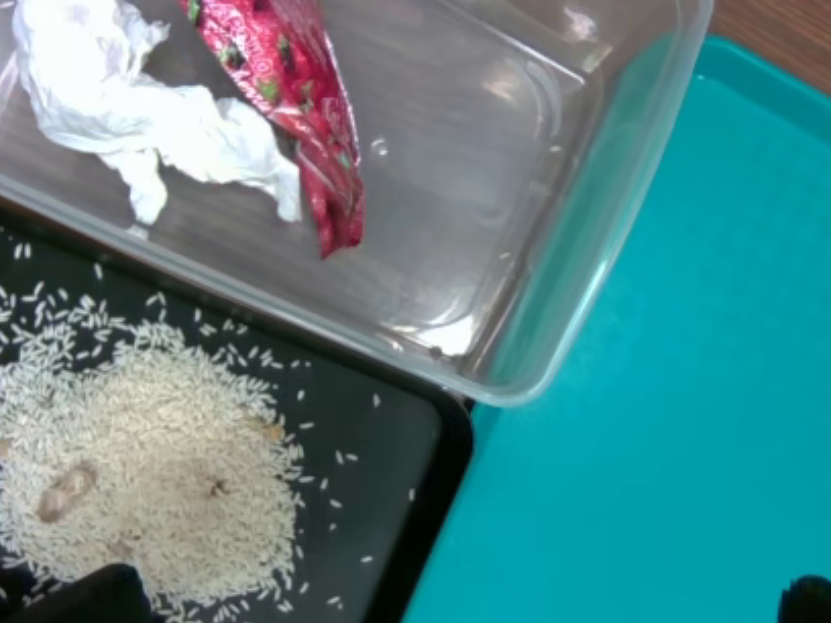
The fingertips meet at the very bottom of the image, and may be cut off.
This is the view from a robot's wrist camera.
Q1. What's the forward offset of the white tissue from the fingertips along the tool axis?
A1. 22.3 centimetres.

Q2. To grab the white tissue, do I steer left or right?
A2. Left.

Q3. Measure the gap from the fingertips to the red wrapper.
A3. 27.2 centimetres.

